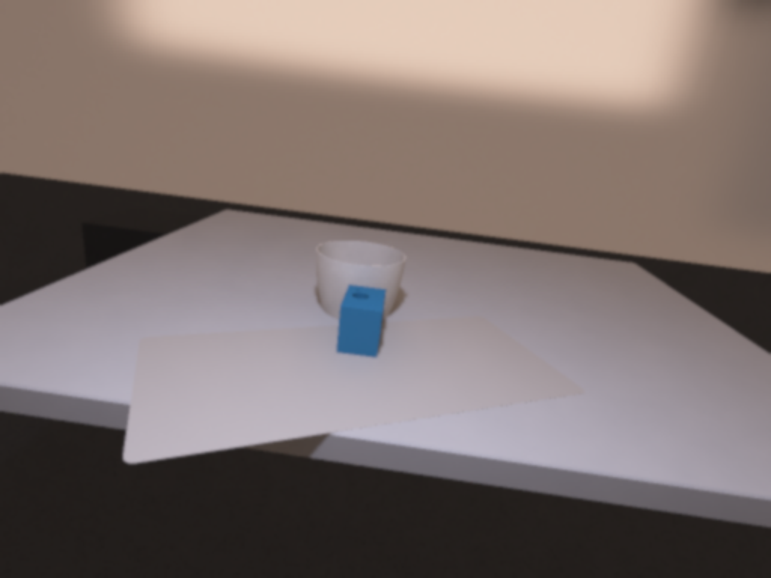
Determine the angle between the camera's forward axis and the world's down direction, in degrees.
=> 70
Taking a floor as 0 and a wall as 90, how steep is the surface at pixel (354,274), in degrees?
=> 87
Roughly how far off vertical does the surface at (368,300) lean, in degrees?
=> 85
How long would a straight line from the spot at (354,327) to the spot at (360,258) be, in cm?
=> 19.0
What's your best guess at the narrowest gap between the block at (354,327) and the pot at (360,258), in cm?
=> 0.6
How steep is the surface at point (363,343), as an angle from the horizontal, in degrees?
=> 90
